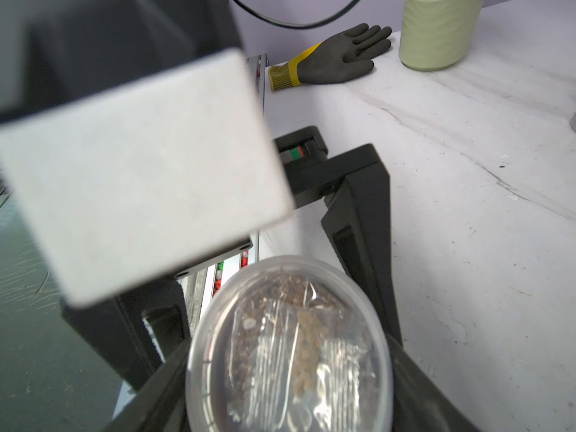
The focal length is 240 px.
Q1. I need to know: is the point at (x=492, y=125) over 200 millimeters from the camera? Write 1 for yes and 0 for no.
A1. 1

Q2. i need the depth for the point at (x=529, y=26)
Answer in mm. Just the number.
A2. 389

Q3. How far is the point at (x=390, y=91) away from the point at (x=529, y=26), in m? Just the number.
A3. 0.253

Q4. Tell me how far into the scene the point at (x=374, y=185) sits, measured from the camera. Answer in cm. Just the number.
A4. 10.4

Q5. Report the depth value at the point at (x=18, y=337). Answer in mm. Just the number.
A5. 285

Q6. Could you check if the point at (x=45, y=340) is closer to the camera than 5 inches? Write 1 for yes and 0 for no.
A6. 0

